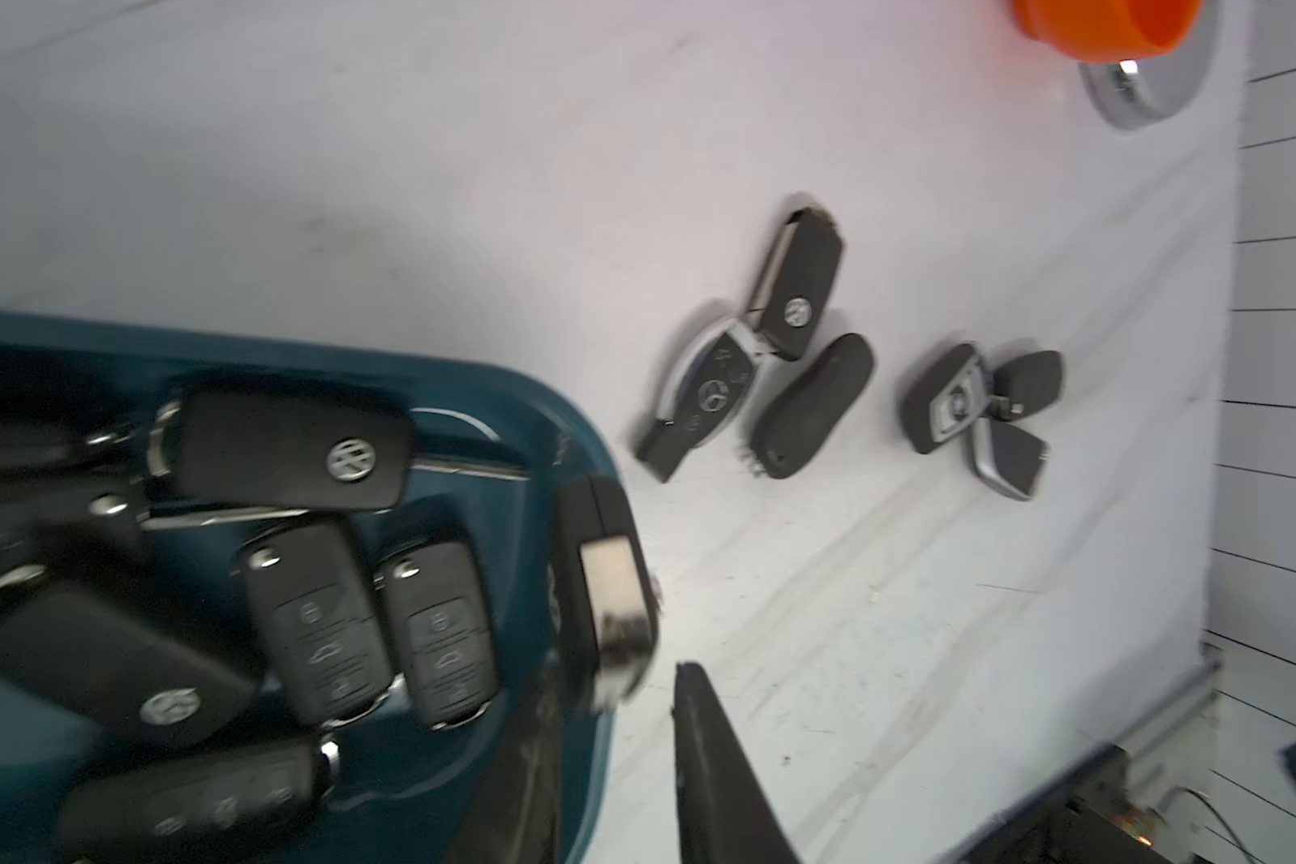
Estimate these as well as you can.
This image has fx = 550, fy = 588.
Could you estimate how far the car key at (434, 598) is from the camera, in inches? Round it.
7
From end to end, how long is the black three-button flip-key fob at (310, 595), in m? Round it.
0.06
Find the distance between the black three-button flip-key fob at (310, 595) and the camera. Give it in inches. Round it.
6
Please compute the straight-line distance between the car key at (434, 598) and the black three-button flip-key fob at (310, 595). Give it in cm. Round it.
4
